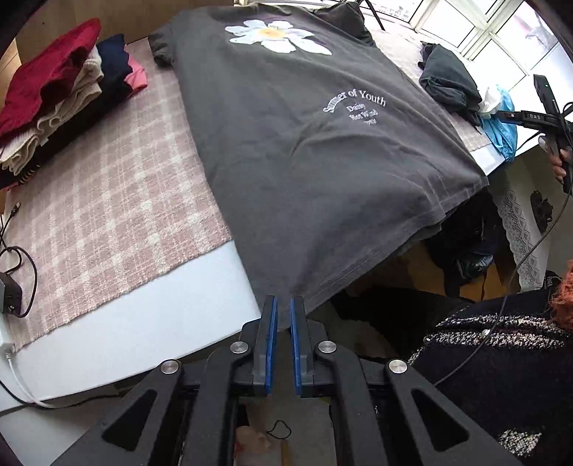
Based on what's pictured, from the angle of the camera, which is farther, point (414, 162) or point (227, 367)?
point (414, 162)

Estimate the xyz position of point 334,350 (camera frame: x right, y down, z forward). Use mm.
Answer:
(17, 41, 71)

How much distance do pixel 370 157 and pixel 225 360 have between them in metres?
0.273

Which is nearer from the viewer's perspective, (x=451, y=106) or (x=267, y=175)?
(x=267, y=175)

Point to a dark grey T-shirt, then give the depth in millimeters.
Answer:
(297, 147), 245 millimeters

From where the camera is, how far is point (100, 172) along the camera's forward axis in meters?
0.199

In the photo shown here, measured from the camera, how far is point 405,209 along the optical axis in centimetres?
24.6

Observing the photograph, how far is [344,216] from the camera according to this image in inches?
9.08

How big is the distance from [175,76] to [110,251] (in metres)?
0.271

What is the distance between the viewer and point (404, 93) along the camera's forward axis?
34.0cm

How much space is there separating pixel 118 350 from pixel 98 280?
0.073m

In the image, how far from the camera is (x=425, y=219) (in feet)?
0.816

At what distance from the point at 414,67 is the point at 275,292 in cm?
65.5

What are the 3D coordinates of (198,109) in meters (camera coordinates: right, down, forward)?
(-0.109, -0.155, 0.239)

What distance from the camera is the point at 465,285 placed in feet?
2.484

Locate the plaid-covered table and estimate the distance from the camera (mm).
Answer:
(104, 198), 193 mm

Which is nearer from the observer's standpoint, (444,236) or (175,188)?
(175,188)

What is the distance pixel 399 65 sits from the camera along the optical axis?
395 mm

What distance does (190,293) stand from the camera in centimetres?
18.7
